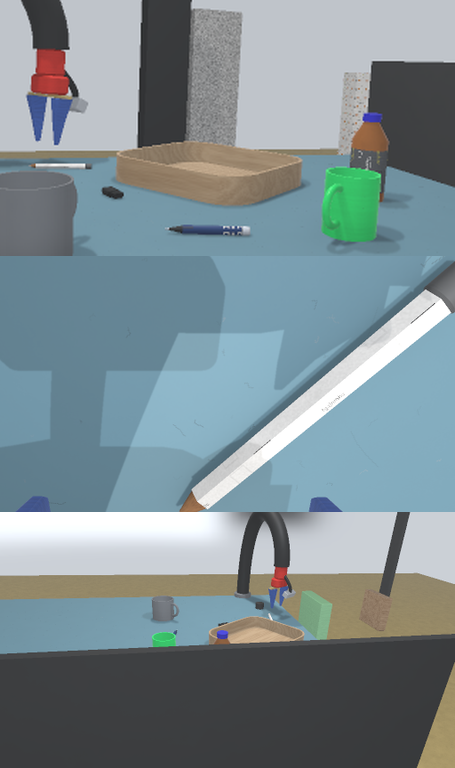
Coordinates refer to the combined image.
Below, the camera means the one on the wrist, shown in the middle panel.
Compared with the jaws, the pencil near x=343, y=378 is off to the right.
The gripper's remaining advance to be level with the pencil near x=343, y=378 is 3.5 centimeters.
